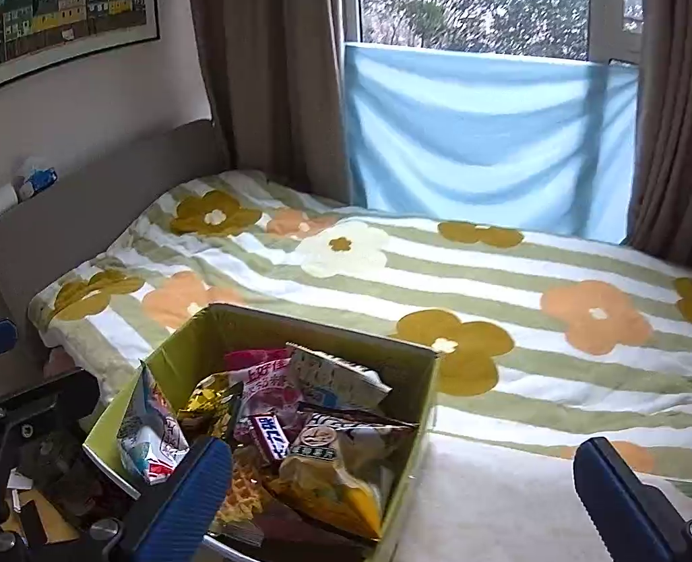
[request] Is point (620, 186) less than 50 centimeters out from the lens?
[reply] No
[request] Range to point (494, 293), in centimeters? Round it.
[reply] Roughly 96 centimeters.
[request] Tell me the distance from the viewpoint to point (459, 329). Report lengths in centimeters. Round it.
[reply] Close to 87 centimeters.
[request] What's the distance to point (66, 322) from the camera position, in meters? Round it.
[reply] Maybe 0.85 meters.
